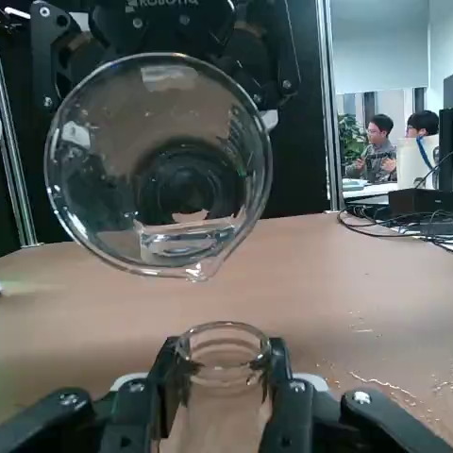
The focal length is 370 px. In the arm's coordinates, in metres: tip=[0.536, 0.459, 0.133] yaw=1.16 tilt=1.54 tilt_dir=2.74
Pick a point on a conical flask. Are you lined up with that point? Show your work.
Conical flask: pixel (226, 351)
Spot straight below the gripper: (227, 355)
Error right in the picture ≈ 0.000 m
Error up in the picture ≈ 0.001 m
Picture right, in the arm's axes = (cos(yaw), sin(yaw)) = (cos(1.16), sin(1.16)) = (0.399, 0.917)
Picture up, in the arm's axes = (-sin(yaw), cos(yaw)) = (-0.917, 0.399)
Move = error right × picture right + error up × picture up = 0.000 × (0.399, 0.917) + 0.001 × (-0.917, 0.399) = (-0.001, 0.000) m
Target = tip + move = (0.536, 0.459) + (-0.001, 0.000) = (0.535, 0.459) m
Distance to move = √((-0.001)² + 0.000²) = 0.001 m
Lined up (within 0.02 m)? 0.001 < 0.02, so yes
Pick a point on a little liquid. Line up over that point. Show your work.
Little liquid: pixel (186, 241)
Spot straight below the gripper: (227, 355)
Error right in the picture ≈ -0.022 m
Error up in the picture ≈ 0.053 m
Picture right, in the arm's axes = (cos(yaw), sin(yaw)) = (cos(1.16), sin(1.16)) = (0.399, 0.917)
Picture up, in the arm's axes = (-sin(yaw), cos(yaw)) = (-0.917, 0.399)
Move = error right × picture right + error up × picture up = -0.022 × (0.399, 0.917) + 0.053 × (-0.917, 0.399) = (-0.057, 0.001) m
Target = tip + move = (0.536, 0.459) + (-0.057, 0.001) = (0.479, 0.460) m
Distance to move = √((-0.057)² + 0.001²) = 0.057 m
Lined up to begin with (within 0.02 m)? 0.057 ≥ 0.02, so no
